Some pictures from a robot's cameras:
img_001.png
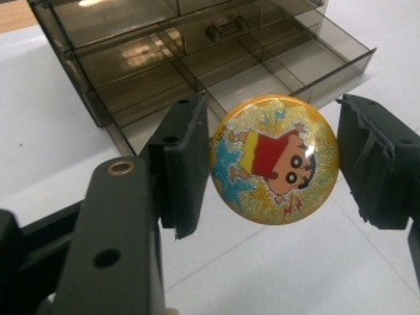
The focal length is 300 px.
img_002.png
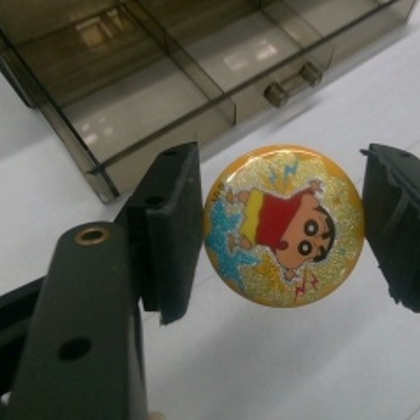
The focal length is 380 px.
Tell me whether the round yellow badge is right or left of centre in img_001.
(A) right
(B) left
A
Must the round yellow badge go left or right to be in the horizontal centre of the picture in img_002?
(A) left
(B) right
A
